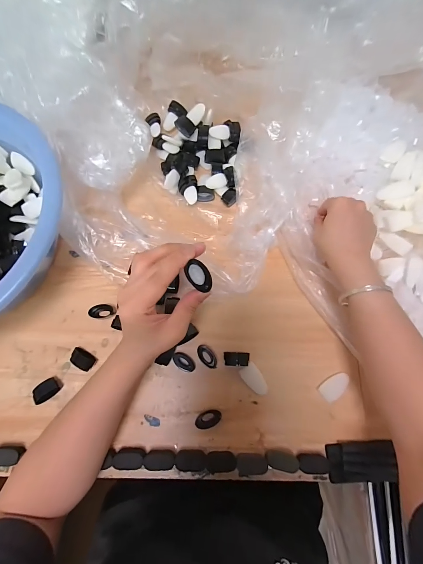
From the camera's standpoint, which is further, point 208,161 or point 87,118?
point 208,161

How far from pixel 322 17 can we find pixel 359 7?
9.2 centimetres

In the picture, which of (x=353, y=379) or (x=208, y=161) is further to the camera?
(x=208, y=161)

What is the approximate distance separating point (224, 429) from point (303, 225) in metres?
0.307

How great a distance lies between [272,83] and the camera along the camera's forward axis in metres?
0.404

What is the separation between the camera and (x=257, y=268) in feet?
1.279

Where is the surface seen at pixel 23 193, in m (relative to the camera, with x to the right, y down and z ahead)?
(-0.276, -0.128, 0.392)

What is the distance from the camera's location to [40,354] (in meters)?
0.367

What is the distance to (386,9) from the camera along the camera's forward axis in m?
0.403

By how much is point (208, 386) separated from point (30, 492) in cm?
21.5

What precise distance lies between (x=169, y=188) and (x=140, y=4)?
21.6 cm

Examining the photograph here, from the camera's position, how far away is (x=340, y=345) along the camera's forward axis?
1.246 feet

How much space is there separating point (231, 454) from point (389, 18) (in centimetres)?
64.4

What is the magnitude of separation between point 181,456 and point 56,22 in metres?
0.641

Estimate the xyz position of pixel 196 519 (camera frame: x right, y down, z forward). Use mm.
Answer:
(-21, 321, 357)

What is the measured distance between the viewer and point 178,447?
33.9 cm

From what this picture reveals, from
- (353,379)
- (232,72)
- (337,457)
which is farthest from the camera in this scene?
(232,72)

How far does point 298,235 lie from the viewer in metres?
0.398

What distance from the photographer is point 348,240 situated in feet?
1.141

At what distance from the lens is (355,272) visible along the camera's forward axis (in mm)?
336

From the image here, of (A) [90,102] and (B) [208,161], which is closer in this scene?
(A) [90,102]

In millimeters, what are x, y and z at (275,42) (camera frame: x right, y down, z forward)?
(94, -350, 411)

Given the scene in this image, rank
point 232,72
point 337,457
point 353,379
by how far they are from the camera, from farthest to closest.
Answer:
point 232,72, point 353,379, point 337,457
